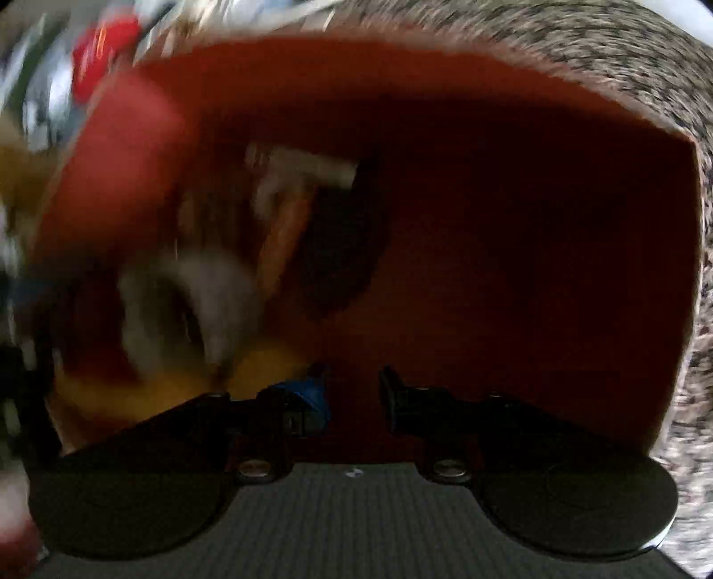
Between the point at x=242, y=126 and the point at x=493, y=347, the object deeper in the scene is the point at x=242, y=126.
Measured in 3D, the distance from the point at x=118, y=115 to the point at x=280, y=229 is 5.6 inches.
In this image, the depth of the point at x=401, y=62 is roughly 3.9 inches.
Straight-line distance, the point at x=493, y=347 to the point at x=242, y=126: 8.5 inches.
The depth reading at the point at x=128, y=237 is 8.1 inches.
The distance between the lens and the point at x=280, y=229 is 7.5 inches.
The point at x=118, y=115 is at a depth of 6.1 inches.
